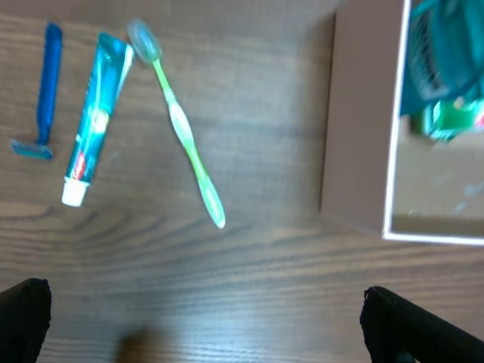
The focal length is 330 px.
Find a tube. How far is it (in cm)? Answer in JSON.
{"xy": [115, 53], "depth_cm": 27.1}
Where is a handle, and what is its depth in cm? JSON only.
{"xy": [54, 34], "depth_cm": 27.3}
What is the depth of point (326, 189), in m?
0.295
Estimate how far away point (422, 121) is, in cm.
28.4
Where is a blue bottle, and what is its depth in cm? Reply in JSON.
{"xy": [467, 33], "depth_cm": 17.6}
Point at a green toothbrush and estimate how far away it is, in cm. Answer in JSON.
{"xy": [146, 45], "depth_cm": 26.9}
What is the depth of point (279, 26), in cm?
29.1
